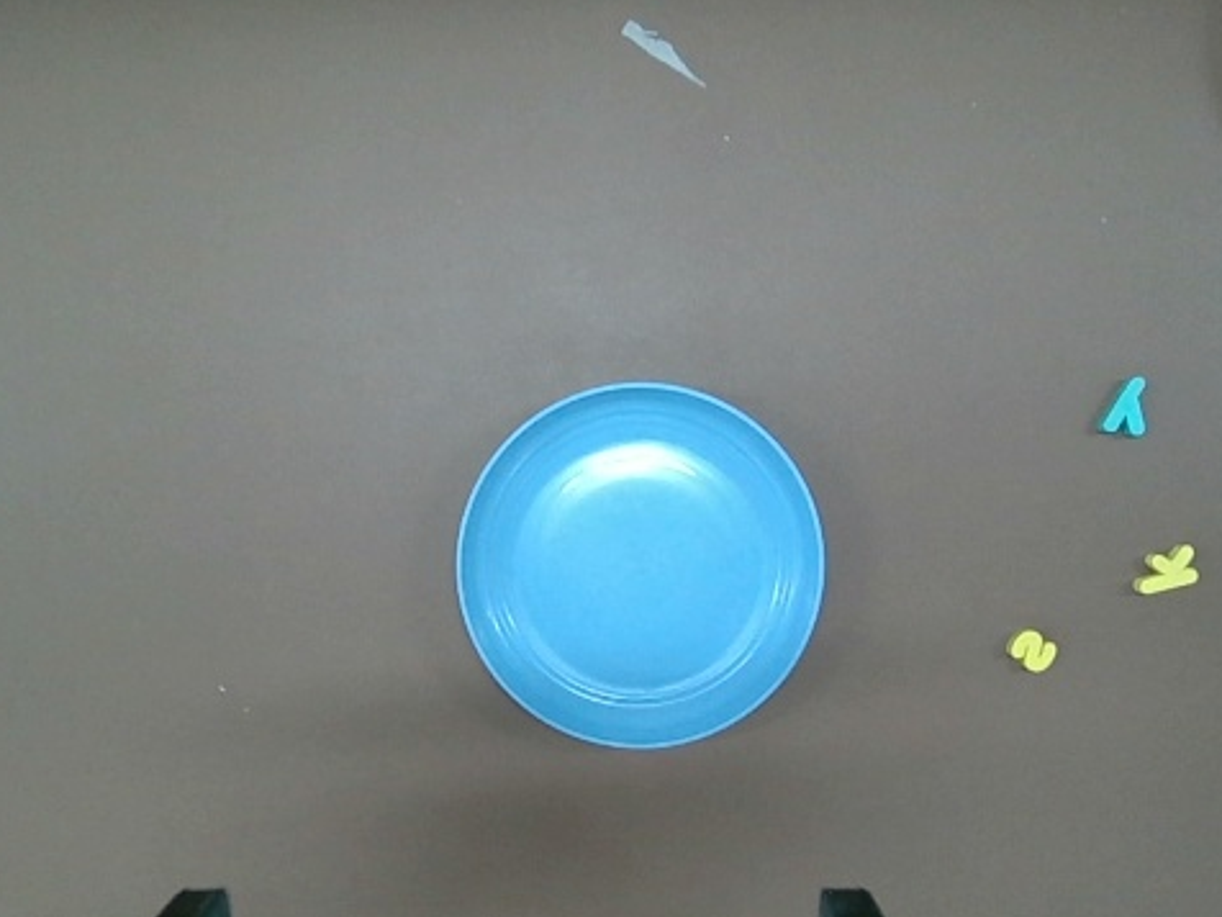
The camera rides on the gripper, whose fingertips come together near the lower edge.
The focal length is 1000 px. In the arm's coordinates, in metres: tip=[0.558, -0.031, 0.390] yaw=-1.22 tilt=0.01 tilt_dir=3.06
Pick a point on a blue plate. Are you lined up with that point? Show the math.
Blue plate: pixel (643, 535)
Where the gripper would land: (576, 579)
Error right in the picture ≈ 0.037 m
Error up in the picture ≈ 0.023 m
Picture right, in the arm's axes = (cos(yaw), sin(yaw)) = (cos(-1.22), sin(-1.22)) = (0.344, -0.939)
Picture up, in the arm's axes = (-sin(yaw), cos(yaw)) = (0.939, 0.344)
Move = error right · picture right + error up · picture up = 0.037 · (0.344, -0.939) + 0.023 · (0.939, 0.344) = (0.034, -0.027) m
Goal = tip + move = (0.558, -0.031) + (0.034, -0.027) = (0.592, -0.058) m
Length of the move = √(0.034² + (-0.027)²) = 0.043 m
Lined up (within 0.02 m)? 0.043 ≥ 0.02, so no
